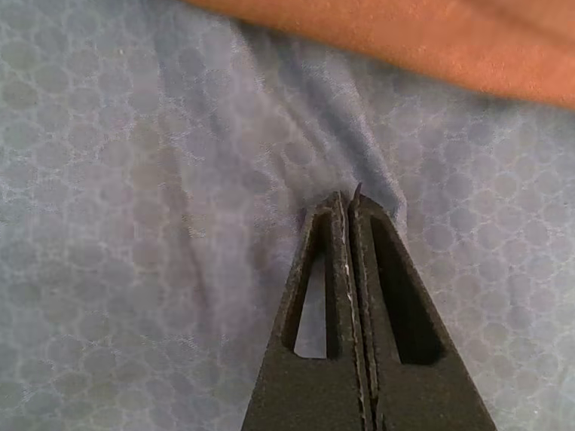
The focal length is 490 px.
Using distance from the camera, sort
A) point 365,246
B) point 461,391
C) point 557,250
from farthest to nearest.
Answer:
1. point 557,250
2. point 365,246
3. point 461,391

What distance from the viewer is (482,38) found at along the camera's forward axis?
0.403 ft

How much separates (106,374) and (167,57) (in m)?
0.08

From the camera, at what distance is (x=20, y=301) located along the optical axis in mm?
112

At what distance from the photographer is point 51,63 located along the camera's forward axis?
0.366 feet

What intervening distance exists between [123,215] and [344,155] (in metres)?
0.06

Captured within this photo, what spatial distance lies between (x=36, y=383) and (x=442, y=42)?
0.418 ft

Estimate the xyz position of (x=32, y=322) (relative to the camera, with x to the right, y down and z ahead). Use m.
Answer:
(-0.058, 0.025, 0.113)

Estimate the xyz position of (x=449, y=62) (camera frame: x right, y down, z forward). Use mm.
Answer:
(41, -39, 124)

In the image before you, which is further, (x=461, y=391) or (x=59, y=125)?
(x=59, y=125)

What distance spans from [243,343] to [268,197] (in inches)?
1.47

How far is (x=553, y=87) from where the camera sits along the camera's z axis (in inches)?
5.08

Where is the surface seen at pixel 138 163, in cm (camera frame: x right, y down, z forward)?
(-3.5, -1.2, 11.7)

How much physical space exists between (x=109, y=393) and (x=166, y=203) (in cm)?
4.8

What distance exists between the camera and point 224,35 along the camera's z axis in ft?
0.38

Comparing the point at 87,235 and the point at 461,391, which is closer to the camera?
the point at 461,391

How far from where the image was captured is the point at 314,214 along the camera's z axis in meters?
0.12

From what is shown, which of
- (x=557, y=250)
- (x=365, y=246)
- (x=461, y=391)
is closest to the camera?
(x=461, y=391)

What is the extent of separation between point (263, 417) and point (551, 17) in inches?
4.55

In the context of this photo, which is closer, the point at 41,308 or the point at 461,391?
the point at 461,391

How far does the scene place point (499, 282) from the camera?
0.451 feet

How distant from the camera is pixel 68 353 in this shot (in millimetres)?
116

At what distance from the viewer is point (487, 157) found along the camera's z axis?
0.14 m
